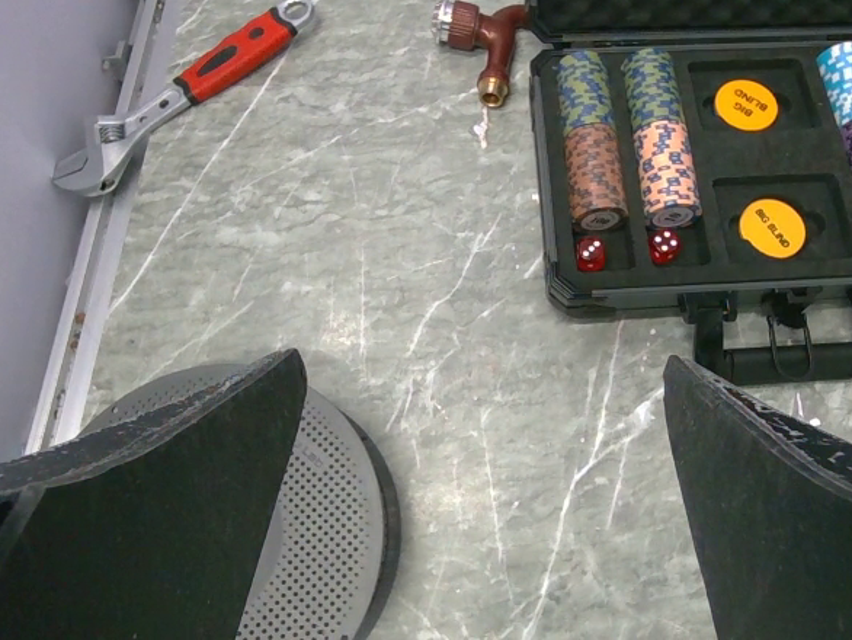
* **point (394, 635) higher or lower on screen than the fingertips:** lower
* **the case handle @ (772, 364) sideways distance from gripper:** right: 19 centimetres
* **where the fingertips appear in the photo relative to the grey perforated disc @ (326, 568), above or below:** above
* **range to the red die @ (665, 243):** 43 centimetres
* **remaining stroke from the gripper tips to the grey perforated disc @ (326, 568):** 2 centimetres
